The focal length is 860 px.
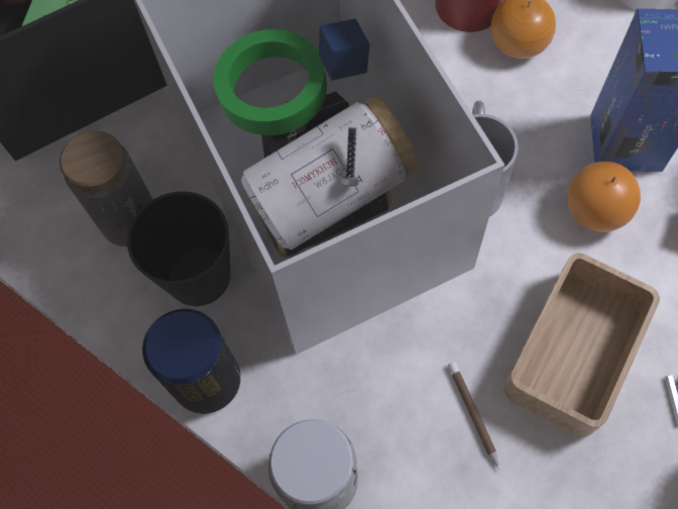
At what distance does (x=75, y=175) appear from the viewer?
770mm

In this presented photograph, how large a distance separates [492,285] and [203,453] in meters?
0.822

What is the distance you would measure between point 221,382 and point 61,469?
879mm

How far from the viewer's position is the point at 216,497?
4.862ft

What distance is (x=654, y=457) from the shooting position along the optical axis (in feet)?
2.591

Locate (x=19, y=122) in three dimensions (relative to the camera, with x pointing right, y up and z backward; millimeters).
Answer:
(-324, 134, -890)

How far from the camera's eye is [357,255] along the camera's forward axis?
2.256 ft

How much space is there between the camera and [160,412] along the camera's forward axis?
154.2cm

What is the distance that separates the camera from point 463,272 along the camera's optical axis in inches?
34.00

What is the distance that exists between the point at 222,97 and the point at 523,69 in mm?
357

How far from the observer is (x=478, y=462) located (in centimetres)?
79.5

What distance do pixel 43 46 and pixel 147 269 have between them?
23.1cm

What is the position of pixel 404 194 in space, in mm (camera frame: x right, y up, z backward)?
(69, 63, -901)

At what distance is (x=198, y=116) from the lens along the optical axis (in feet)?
2.272

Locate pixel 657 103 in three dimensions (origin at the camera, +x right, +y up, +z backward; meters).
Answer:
(0.296, 0.140, -0.783)

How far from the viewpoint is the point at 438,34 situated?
0.981 m

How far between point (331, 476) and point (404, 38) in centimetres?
37.6

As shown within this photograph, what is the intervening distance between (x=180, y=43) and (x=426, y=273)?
0.324 metres
